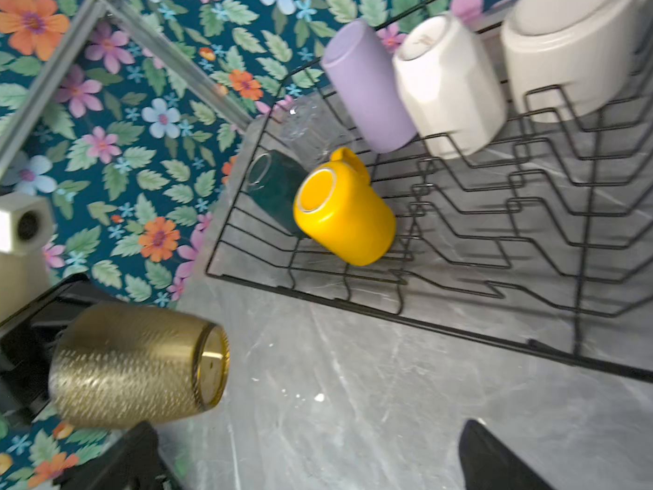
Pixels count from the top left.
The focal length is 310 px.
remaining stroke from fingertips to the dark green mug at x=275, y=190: 32 cm
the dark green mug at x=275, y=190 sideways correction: 3 cm left
